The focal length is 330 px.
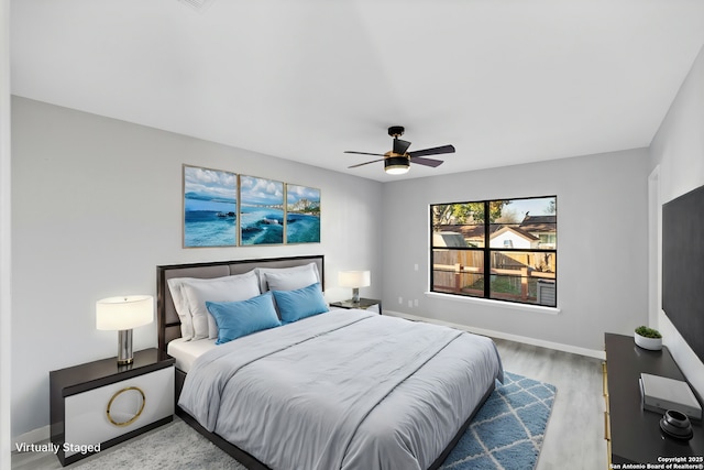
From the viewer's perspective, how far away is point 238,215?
3.74m

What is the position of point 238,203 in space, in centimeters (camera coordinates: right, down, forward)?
(-129, -36, 374)

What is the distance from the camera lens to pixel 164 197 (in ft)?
10.3

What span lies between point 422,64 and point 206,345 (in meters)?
2.79

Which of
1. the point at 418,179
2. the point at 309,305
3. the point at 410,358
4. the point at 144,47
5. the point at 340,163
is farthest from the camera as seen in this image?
the point at 418,179

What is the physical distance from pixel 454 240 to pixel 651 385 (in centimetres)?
364

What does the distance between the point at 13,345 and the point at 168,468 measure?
4.78ft

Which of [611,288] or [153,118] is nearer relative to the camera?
[153,118]

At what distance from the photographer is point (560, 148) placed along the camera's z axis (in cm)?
375

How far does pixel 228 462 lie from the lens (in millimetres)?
2230

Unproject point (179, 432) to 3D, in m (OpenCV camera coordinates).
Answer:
(-1.35, 1.54, 2.58)

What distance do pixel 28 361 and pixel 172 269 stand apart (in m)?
1.16

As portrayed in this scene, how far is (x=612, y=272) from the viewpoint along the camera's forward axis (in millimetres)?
3926

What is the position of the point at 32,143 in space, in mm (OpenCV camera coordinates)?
(-2364, -676, 2436)

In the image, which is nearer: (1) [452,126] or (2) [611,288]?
(1) [452,126]

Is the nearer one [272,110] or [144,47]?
[144,47]

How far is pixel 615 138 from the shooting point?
3.37 m

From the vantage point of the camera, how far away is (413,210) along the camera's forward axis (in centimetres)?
568

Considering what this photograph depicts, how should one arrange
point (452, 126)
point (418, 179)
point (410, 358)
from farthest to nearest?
point (418, 179)
point (452, 126)
point (410, 358)

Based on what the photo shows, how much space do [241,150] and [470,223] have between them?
11.7 ft

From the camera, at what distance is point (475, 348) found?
2.80 meters

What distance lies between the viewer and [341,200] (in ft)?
16.9

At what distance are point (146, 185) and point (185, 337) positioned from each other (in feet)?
4.75
